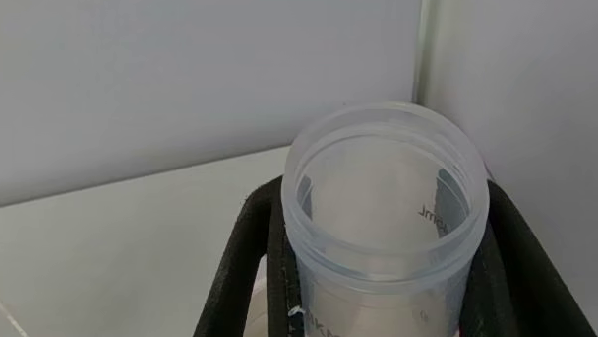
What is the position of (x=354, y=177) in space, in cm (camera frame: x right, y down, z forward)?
(1.1, 0.2, 12.2)

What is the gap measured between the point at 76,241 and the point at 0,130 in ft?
0.19

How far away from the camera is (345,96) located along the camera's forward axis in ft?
1.05

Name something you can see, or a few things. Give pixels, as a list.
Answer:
- empty clear test tube [383,276]

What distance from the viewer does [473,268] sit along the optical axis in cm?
10.3

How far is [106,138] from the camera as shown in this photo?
0.991 feet

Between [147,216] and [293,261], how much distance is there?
0.20 m

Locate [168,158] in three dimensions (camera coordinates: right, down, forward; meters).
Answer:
(-0.064, -0.005, 0.320)

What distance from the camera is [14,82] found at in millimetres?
270

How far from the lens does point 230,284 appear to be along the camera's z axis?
0.330 ft

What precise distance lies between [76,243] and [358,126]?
20.6 centimetres

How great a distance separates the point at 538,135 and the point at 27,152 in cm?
22.0

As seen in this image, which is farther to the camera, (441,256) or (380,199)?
(380,199)

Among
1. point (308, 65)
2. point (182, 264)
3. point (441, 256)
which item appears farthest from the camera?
point (308, 65)

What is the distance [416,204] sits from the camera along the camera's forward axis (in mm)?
123

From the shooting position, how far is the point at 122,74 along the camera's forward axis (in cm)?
28.0

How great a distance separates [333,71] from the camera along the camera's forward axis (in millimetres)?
309

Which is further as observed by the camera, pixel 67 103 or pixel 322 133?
pixel 67 103
